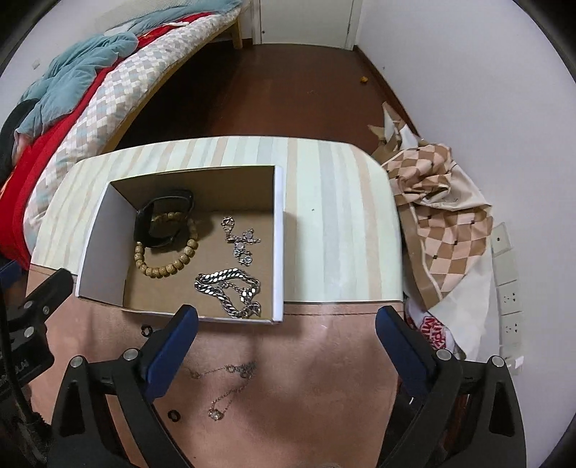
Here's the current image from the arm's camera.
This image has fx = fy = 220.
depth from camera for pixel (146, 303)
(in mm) It's roughly 195 millimeters from the lens.
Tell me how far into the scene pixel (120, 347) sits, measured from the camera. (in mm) Looks like 175 millimeters.
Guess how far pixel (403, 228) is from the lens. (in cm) Roughly 51.1 centimeters from the viewpoint.
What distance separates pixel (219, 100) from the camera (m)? It's about 1.013 meters away.
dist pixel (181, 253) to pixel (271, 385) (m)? Best guess: 0.158 meters.
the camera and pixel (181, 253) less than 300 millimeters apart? Yes.
